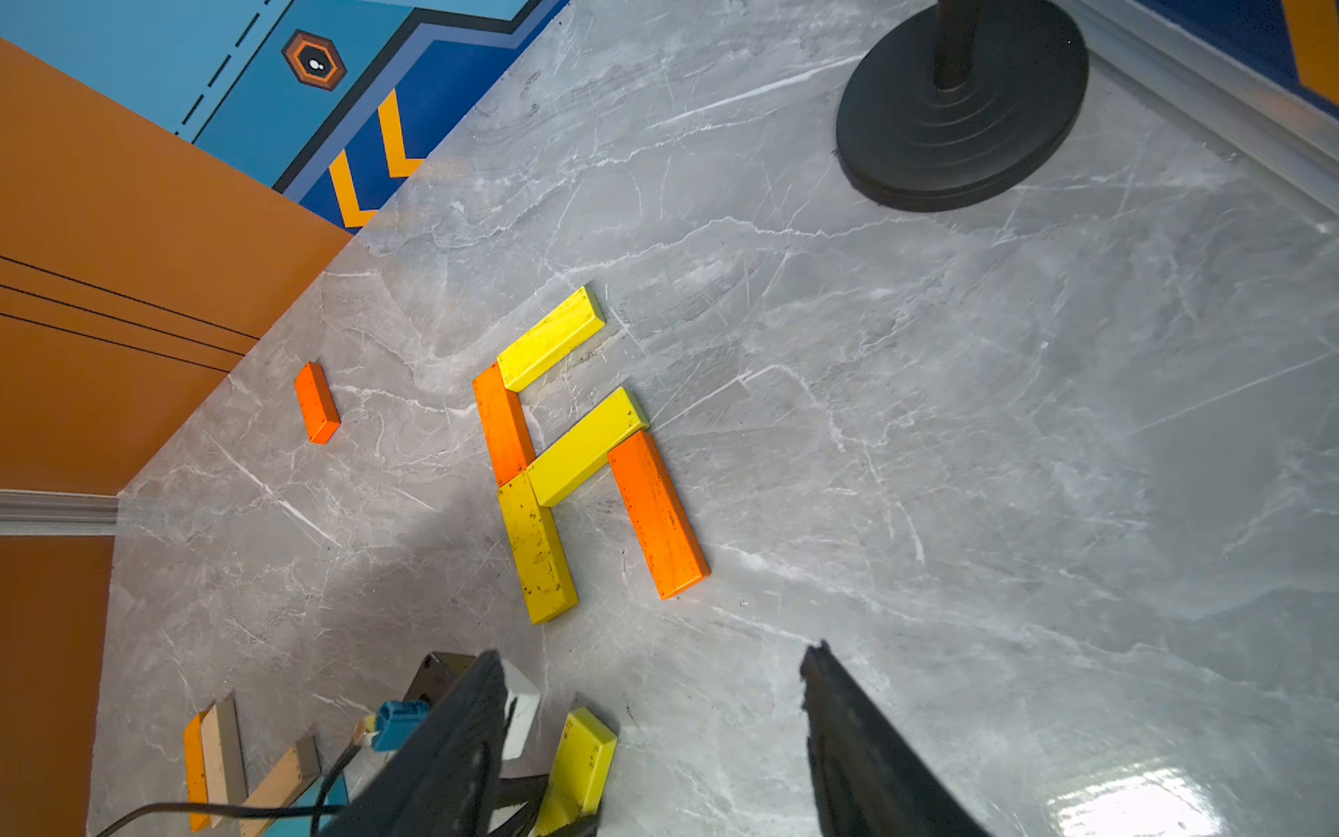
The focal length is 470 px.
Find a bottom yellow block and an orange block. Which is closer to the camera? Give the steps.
Bottom yellow block: at (532, 530), depth ≈ 31.4 cm
Orange block: at (671, 550), depth ≈ 26.6 cm
Comparison: 26.6 < 31.4
Closer: orange block
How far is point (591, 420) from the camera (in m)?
0.31
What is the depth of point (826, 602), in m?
0.24
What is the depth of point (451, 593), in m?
0.35
